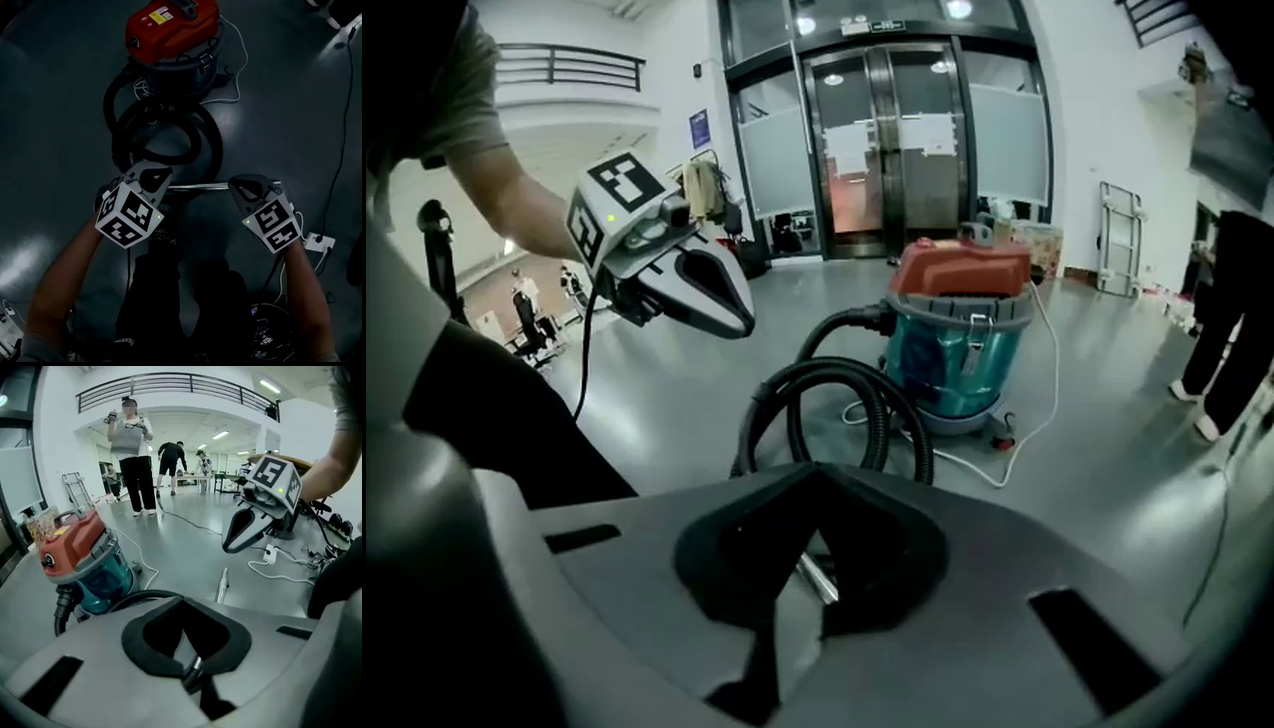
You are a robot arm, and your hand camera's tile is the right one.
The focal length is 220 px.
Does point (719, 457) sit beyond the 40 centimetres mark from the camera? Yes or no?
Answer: Yes.
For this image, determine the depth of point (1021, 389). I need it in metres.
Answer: 0.634 metres.
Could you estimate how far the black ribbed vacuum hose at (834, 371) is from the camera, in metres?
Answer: 0.489 metres.
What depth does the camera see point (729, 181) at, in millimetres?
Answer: 1955 millimetres.
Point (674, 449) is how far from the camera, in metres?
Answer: 0.617 metres.
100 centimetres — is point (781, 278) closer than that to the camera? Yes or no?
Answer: No.
